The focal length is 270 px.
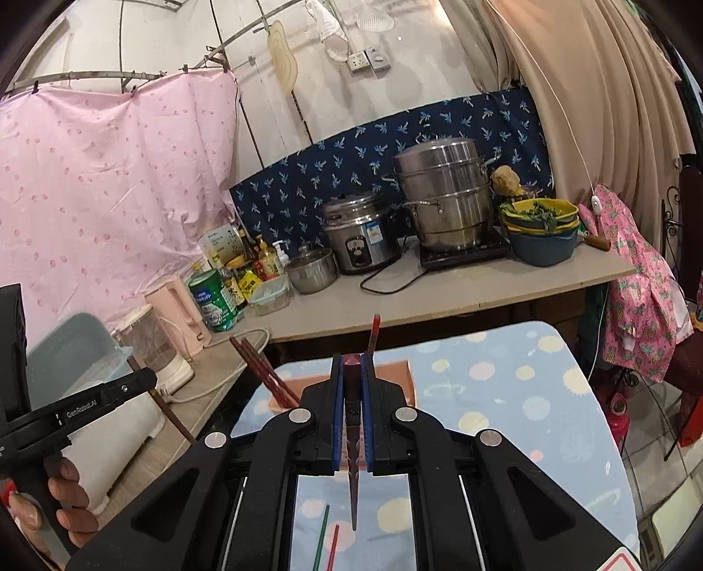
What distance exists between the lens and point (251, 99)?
1.058 m

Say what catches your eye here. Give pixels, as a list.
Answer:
- green chopstick (320, 540)
- dark red chopstick (351, 461)

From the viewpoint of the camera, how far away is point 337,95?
1000 millimetres

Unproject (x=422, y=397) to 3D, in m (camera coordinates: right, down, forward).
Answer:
(0.121, 0.178, 0.440)

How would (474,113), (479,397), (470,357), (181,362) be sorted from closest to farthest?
1. (479,397)
2. (470,357)
3. (181,362)
4. (474,113)

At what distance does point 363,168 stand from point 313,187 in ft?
0.782

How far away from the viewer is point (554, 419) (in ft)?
0.942

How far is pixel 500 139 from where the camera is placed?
2.735 feet

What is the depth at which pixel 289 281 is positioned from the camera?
989 millimetres

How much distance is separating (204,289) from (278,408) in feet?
2.231

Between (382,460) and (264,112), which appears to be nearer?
(382,460)

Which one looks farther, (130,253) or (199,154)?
(199,154)

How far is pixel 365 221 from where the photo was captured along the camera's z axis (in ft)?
2.892

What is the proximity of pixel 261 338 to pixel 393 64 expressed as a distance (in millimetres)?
1242

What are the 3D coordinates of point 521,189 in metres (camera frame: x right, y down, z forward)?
(0.594, -0.374, 0.779)

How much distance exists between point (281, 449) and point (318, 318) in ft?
2.363

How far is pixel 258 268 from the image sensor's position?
1123 mm

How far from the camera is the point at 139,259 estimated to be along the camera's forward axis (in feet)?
2.351
